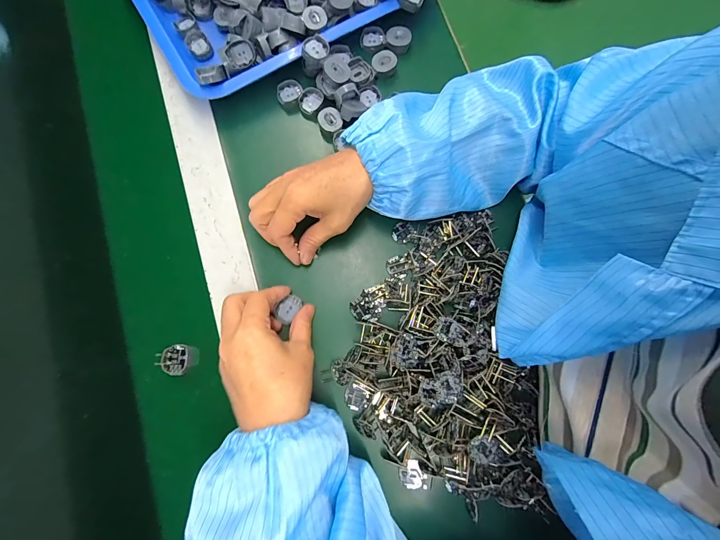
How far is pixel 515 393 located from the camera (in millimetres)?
330

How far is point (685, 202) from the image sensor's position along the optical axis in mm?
203

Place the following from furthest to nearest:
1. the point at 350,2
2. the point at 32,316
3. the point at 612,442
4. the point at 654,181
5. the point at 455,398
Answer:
the point at 32,316, the point at 350,2, the point at 455,398, the point at 612,442, the point at 654,181

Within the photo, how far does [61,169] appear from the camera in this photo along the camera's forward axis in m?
0.81

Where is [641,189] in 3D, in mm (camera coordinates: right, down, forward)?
(183, -52, 222)

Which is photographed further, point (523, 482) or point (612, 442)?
point (523, 482)

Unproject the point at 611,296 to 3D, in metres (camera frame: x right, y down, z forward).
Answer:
(0.150, 0.016, 0.203)

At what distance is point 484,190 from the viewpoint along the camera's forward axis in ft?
1.15

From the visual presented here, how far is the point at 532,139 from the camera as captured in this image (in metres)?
0.31

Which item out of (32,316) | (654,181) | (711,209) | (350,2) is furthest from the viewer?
(32,316)

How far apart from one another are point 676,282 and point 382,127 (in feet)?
0.75

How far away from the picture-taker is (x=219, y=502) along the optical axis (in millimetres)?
224

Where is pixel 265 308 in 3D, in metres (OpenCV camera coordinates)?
(-0.080, 0.033, 0.289)

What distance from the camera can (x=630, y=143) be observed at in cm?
22.1

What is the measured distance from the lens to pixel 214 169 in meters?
0.37

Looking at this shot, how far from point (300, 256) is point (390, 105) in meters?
0.16

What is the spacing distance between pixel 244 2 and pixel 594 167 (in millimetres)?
403

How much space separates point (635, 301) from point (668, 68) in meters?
0.16

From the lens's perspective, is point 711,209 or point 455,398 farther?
point 455,398

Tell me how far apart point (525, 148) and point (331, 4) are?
0.26 meters

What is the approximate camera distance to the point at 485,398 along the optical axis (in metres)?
0.31

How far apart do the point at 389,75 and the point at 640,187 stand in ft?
0.92
